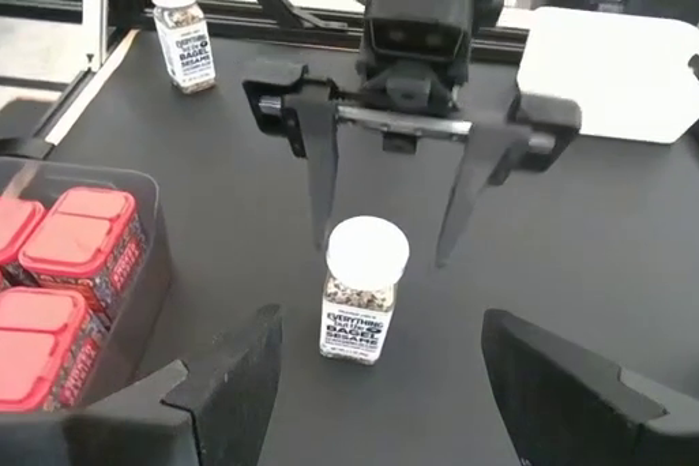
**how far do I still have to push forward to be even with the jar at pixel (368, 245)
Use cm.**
14 centimetres.

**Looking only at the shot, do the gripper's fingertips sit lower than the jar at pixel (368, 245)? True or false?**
True.

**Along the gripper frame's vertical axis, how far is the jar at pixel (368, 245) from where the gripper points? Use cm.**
Down 3 centimetres.

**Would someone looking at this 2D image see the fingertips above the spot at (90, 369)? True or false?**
True.

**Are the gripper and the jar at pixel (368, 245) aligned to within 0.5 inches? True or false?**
False.

